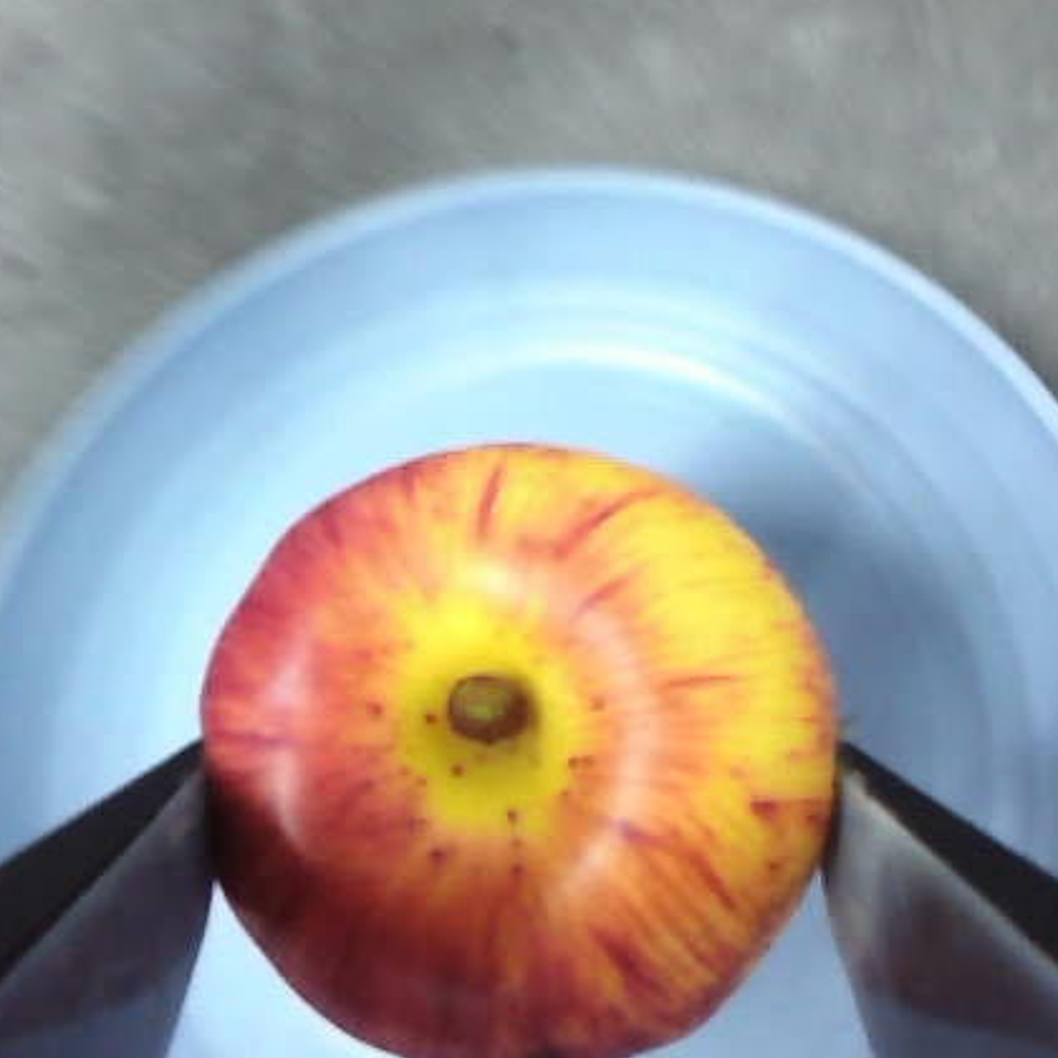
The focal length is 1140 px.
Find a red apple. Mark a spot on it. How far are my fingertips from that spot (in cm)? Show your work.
Where the fingertips would meet: pixel (526, 768), depth ≈ 13.4 cm
Red apple: pixel (521, 743), depth ≈ 11.0 cm
Ahead = object depth − fingertip depth = 11.0 − 13.4 = -2.4 cm
Right of the fingertips ≈ -0.1 cm
Down from the fingertips ≈ -0.7 cm
Distance = √(ahead² + right² + down²) = √((-2.4)² + (-0.1)² + (-0.7)²) = 2.5 cm
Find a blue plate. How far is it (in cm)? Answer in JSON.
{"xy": [963, 453], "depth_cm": 19.1}
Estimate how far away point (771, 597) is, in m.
0.12
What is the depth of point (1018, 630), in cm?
18.5
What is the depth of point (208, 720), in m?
0.12
